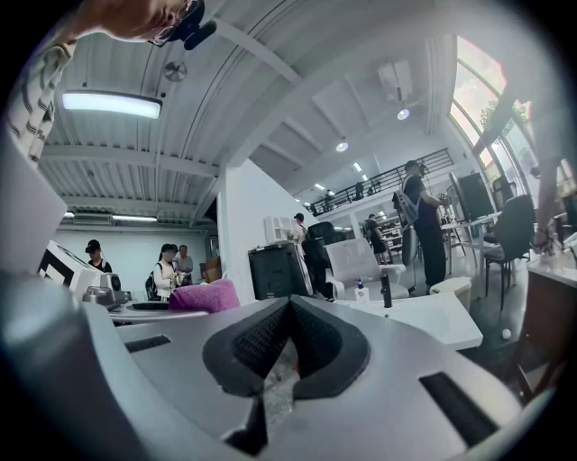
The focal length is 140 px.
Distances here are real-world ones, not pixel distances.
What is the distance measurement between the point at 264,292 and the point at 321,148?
22.862ft

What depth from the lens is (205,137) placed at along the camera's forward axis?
1.523 meters

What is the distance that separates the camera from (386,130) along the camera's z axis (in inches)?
173.65

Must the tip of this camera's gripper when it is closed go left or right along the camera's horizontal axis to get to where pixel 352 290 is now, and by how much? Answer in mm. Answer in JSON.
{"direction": "right", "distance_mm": 562}

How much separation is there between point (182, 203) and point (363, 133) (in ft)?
24.586

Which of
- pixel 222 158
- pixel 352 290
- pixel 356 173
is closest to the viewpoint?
pixel 352 290

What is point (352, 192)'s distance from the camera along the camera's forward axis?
6.070 meters

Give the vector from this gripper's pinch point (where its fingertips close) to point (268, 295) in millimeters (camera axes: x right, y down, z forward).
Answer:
(-250, 751, 1455)

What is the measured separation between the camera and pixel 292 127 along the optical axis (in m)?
4.850

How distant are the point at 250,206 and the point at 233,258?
68.42 inches

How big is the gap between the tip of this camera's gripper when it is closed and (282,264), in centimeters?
151.1

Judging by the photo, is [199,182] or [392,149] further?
[392,149]

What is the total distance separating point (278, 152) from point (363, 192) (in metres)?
4.363

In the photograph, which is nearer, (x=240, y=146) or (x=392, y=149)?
(x=240, y=146)

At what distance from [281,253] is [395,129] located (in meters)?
7.008

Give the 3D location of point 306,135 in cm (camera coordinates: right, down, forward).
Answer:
(78.3, -420.1, 531.4)

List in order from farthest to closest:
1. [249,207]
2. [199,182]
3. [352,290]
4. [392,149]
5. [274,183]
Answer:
[392,149], [274,183], [249,207], [199,182], [352,290]

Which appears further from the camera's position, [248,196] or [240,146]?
[248,196]

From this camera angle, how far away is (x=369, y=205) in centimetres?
538.1

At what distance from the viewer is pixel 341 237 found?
1394 millimetres

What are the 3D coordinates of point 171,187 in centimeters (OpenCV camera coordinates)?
(-247.5, -89.5, 228.2)

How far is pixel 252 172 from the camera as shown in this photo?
3.464 m

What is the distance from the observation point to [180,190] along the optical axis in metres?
2.467

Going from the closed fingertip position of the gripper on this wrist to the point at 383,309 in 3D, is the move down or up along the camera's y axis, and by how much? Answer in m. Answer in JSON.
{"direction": "down", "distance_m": 0.363}

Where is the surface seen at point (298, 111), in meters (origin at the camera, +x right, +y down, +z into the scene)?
(0.360, -4.482, 4.166)

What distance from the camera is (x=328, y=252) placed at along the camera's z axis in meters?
1.284

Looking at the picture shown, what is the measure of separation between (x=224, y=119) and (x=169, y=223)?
3797 millimetres
